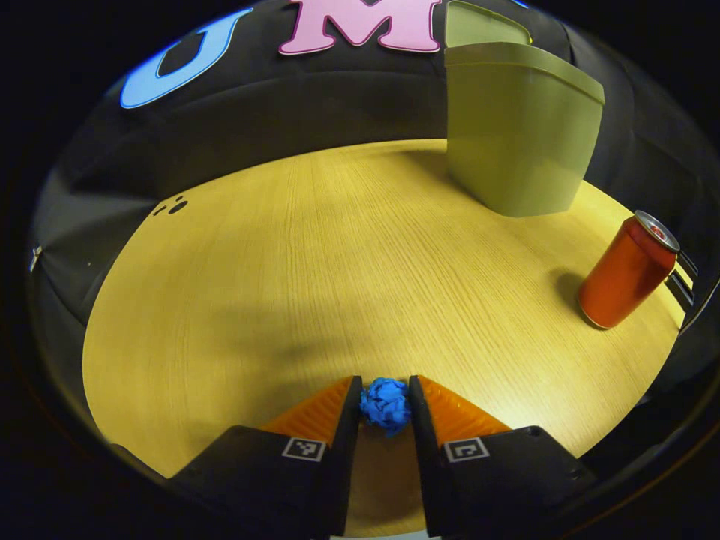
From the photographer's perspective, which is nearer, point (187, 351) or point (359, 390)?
point (359, 390)

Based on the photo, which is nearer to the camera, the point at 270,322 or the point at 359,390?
the point at 359,390

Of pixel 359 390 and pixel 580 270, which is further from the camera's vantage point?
pixel 580 270

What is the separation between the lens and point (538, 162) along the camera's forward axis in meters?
0.192

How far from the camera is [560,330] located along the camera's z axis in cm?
14.4

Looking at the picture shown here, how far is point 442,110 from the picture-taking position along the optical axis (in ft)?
1.472

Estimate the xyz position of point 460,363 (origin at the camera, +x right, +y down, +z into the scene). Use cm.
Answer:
(6.8, 7.3, 14.3)

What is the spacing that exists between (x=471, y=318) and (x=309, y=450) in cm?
15.5

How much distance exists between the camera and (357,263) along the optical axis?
22.4 cm

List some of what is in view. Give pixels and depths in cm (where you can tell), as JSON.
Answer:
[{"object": "green bin", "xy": [518, 131], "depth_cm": 18.0}, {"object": "wooden desktop", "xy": [322, 262], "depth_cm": 22.9}, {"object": "orange pop can", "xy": [625, 270]}, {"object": "blue crumpled paper", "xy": [386, 403], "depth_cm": 11.1}]

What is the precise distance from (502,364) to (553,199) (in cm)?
26.5

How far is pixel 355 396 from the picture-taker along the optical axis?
0.116 metres

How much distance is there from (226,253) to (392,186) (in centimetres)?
25.3

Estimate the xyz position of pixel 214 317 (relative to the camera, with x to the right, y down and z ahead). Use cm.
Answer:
(-13.8, 4.9, 19.1)

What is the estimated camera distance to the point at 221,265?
244 mm

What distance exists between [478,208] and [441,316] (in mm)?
194

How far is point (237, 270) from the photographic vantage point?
23.5 cm

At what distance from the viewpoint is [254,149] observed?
0.459 m
